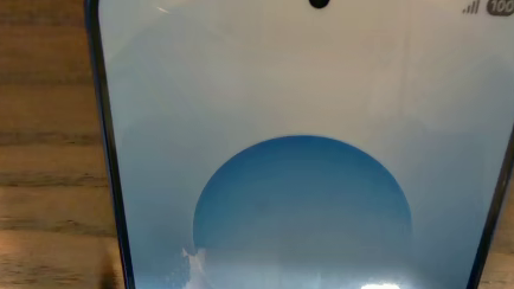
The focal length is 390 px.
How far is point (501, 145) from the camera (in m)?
0.069
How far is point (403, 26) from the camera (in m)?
0.061
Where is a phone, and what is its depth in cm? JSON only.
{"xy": [315, 95], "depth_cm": 6.5}
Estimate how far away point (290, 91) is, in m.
0.065
